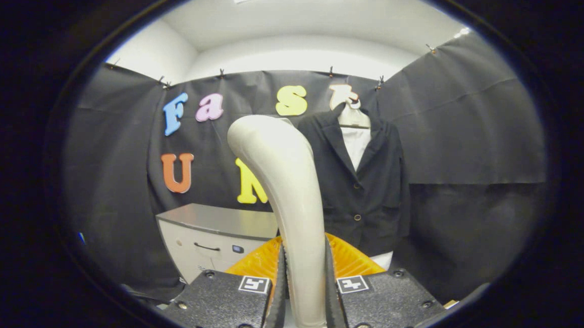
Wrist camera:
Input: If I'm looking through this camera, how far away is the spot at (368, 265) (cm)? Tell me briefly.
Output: The scene depth at the spot at (368, 265) is 7.2 cm.
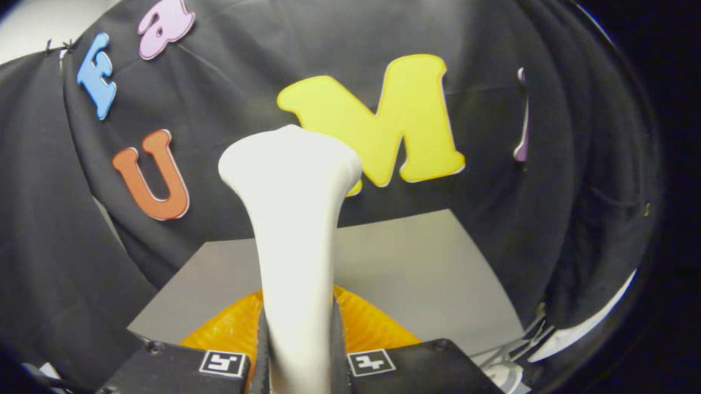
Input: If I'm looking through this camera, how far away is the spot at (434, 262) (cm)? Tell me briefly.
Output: The scene depth at the spot at (434, 262) is 32.0 cm.
